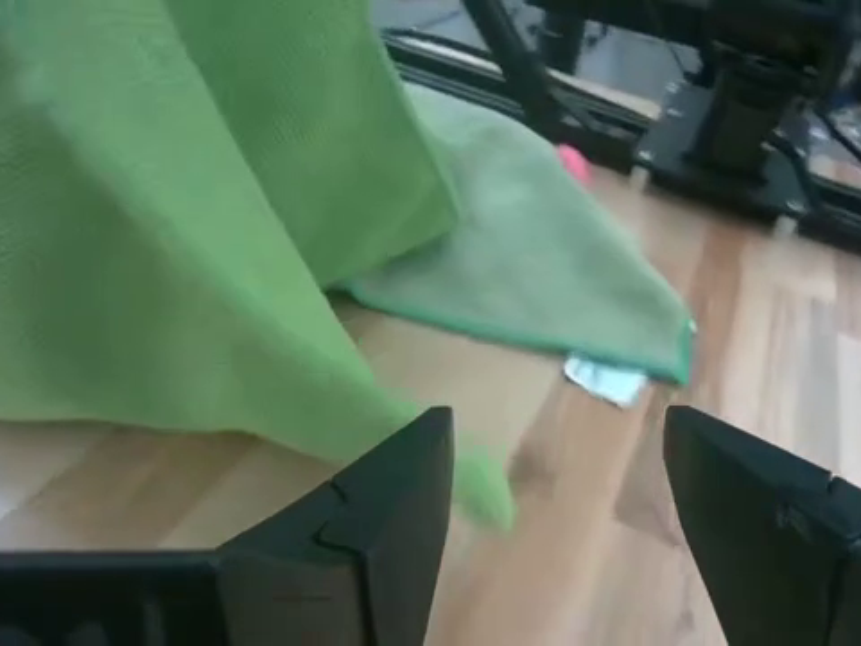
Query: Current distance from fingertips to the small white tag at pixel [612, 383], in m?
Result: 0.167 metres
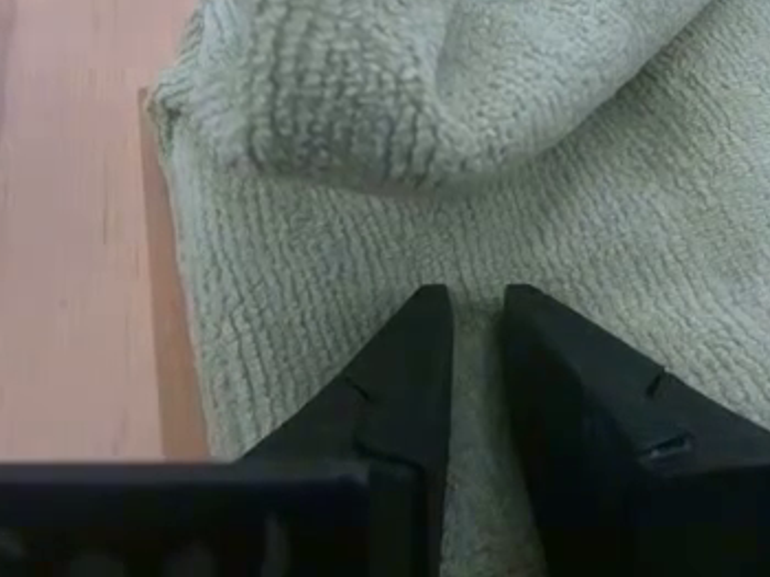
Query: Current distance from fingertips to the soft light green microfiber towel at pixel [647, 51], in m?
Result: 0.058 metres
